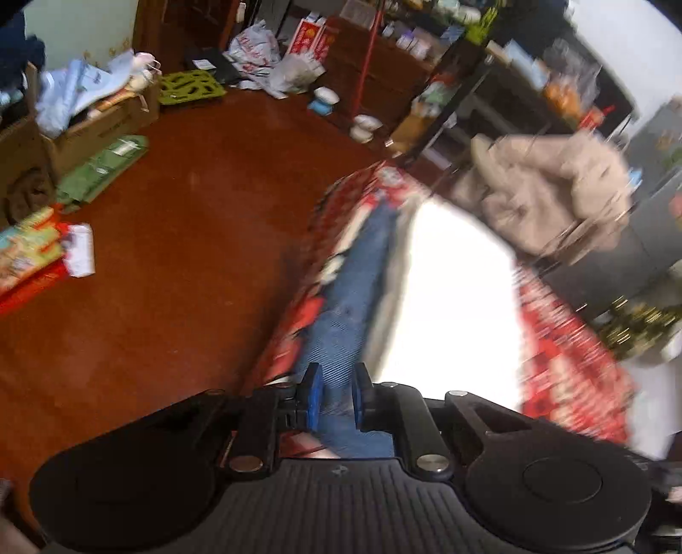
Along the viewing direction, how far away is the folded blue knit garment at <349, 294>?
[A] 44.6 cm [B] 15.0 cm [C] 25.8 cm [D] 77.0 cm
[C] 25.8 cm
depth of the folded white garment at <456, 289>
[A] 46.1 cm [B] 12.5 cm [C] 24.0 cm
[C] 24.0 cm
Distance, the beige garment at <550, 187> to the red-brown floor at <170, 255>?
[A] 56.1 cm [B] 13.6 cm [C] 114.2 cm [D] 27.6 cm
[C] 114.2 cm
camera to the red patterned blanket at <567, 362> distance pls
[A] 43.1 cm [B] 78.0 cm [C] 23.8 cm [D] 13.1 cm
[A] 43.1 cm
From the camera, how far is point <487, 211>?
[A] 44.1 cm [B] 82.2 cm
[B] 82.2 cm
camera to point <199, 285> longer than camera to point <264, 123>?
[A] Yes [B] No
[B] No
